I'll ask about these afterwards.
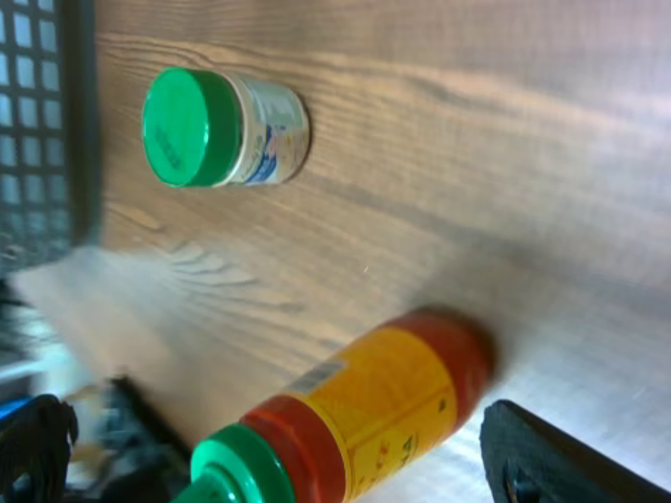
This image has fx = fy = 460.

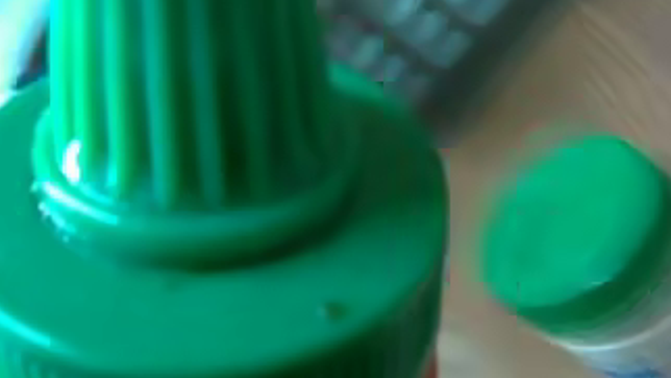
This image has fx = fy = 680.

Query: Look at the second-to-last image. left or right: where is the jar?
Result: left
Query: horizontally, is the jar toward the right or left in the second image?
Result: right
